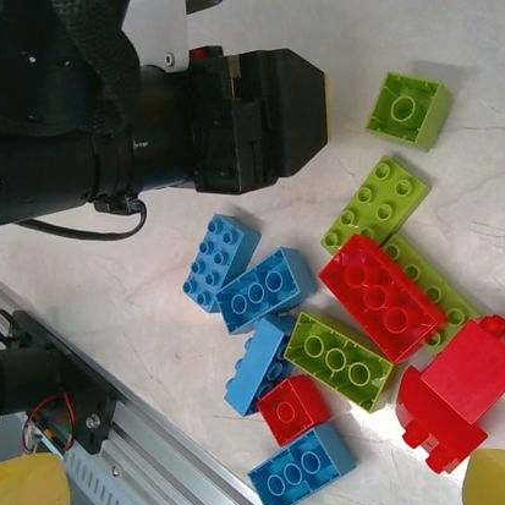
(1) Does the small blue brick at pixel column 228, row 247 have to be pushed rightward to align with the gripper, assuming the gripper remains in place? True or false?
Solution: true
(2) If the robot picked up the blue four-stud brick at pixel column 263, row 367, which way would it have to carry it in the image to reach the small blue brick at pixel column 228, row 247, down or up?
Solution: up
